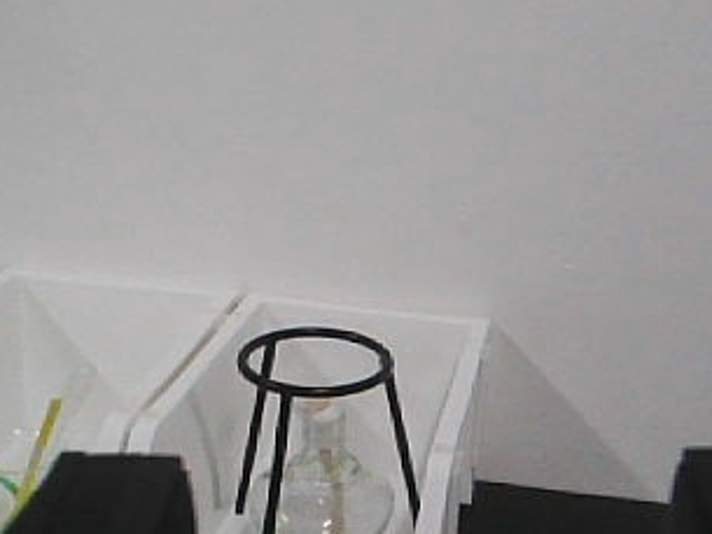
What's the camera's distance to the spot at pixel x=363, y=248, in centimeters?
72.2

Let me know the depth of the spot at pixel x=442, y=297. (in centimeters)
72.2

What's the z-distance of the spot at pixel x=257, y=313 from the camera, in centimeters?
72.3

